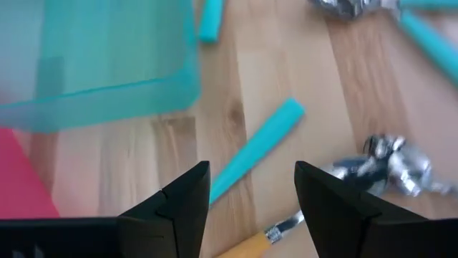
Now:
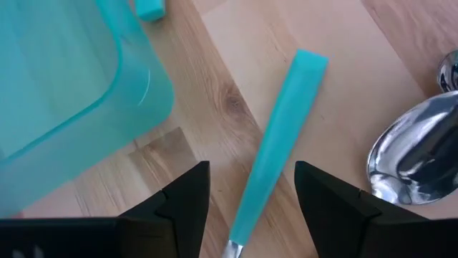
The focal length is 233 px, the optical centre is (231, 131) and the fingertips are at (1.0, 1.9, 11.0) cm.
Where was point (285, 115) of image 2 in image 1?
[265, 134]
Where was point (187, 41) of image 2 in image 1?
[222, 64]
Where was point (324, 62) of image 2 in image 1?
[302, 111]
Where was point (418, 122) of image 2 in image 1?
[358, 165]
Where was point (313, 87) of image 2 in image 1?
[289, 122]
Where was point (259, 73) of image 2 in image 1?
[260, 102]
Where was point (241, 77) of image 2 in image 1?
[248, 100]
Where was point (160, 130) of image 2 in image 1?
[180, 113]
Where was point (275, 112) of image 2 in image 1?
[260, 129]
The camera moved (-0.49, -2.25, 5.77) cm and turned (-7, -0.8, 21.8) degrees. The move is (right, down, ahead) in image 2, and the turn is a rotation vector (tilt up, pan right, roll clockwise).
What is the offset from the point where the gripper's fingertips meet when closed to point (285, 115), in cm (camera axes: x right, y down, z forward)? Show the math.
In image 1: (265, 134)
Lens distortion: small
Corrected for the turn = (265, 134) rotated by (7, 0.8, -21.8) degrees = (262, 92)
Disparity in x = 262 − 285 = -23 px
Pixels from centre = 262 − 231 = 31 px
Depth = (focal length × move right − pixels from centre × move ahead) / disparity = (233 × (-0.49) − 31 × 5.77) / (-23) = (-114.17 − 178.87) / (-23) = -293.04 / (-23) = 12.7 cm
Right of the camera = (x − centre x) × depth / focal length = (285 − 231) × 12.7 / 233 = 2.9 cm
Down from the camera = (y − centre y) × depth / focal length = (115 − 131) × 12.7 / 233 = -0.9 cm
From the fingertips = (right, down, depth) − fingertips = (2.9, -0.9, 12.7) − (1.0, 1.9, 11.0) = (1.9, -2.8, 1.7) cm
Would closing now pinch that exact spot? no
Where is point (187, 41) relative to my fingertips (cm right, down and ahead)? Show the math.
In image 1: (222, 64)
Lens distortion: small
Corrected for the turn = (222, 64) rotated by (7, 0.8, -21.8) degrees = (194, 41)
Disparity in x = 194 − 187 = 7 px, too small to triangulate
Depth ≈ 15.3 cm
Right of the camera = (x − centre x) × depth / focal length = (187 − 231) × 15.3 / 233 = -2.9 cm
Down from the camera = (y − centre y) × depth / focal length = (41 − 131) × 15.3 / 233 = -5.9 cm
From the fingertips = (right, down, depth) − fingertips = (-2.9, -5.9, 15.3) − (1.0, 1.9, 11.0) = (-3.9, -7.8, 4.3) cm
Would closing now pinch that exact spot? no
